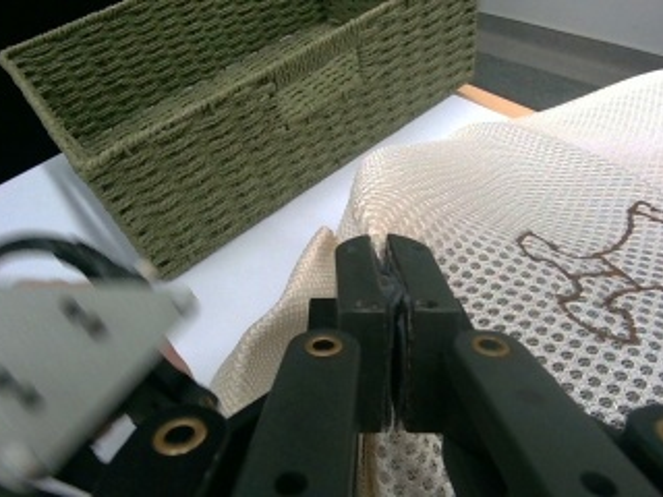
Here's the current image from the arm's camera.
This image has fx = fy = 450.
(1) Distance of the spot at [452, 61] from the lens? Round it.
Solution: 0.43 metres
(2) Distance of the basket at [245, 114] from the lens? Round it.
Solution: 0.33 metres
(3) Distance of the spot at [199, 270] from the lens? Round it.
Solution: 0.37 metres
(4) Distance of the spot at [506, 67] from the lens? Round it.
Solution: 1.56 metres
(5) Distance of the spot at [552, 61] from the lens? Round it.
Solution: 1.54 metres
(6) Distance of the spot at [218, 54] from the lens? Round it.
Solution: 0.55 metres
